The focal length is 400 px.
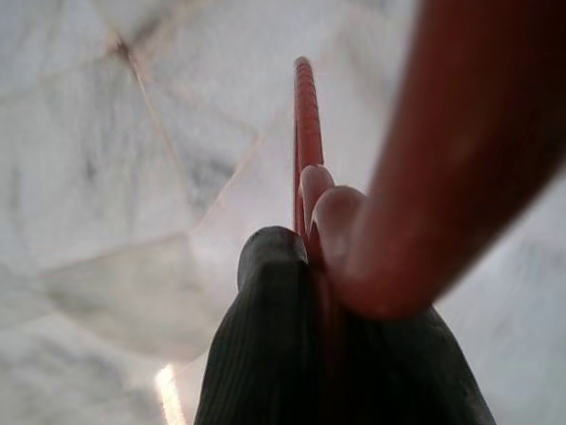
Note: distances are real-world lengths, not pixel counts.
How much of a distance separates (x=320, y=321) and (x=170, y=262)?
0.650 m

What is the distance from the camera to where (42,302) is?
31.52 inches

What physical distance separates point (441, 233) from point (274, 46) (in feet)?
1.810

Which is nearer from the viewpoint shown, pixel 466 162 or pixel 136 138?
pixel 466 162

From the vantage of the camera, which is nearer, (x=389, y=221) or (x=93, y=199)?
(x=389, y=221)

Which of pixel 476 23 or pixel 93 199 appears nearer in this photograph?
pixel 476 23

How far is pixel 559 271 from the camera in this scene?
574 mm

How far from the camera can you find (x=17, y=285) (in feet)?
2.647

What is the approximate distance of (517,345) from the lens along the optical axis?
0.623 m

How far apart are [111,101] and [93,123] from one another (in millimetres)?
50

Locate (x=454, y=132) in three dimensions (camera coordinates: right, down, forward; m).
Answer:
(0.047, -0.022, 0.109)

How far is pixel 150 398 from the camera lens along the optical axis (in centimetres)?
77.7

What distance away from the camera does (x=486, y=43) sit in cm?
10.0

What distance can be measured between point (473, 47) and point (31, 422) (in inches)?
41.58

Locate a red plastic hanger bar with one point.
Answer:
[308, 123]

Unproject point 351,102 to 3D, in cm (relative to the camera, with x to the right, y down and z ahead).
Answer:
(10.1, -16.0, 58.0)

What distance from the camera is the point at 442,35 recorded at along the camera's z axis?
0.355ft

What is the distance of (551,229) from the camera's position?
0.553 metres
